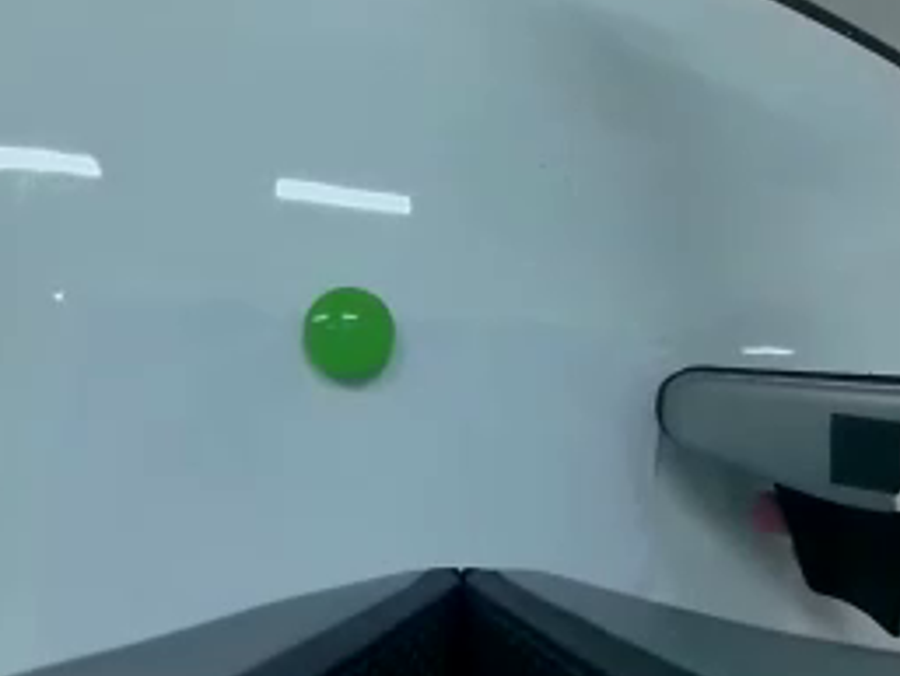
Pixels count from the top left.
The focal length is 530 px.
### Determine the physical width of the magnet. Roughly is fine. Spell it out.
three centimetres

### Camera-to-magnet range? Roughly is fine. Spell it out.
seventeen centimetres

